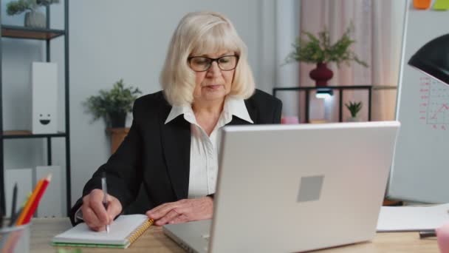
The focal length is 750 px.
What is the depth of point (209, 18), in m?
2.033
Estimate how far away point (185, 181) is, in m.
1.964
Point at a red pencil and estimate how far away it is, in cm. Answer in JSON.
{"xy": [37, 200], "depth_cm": 123.2}
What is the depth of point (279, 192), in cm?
129.3
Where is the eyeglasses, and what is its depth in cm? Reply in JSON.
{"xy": [208, 61], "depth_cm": 204.0}
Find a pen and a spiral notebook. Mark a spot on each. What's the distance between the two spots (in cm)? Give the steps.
Pen: pixel (105, 194), depth ~ 157.0 cm
Spiral notebook: pixel (103, 238), depth ~ 146.1 cm
Gap in the image plane ~ 7.6 cm
Depth gap = 157.0 - 146.1 = 10.9 cm
Distance = sqrt(gap in the image plane**2 + depth gap**2) = sqrt(7.6**2 + 10.9**2) = 13.3 cm
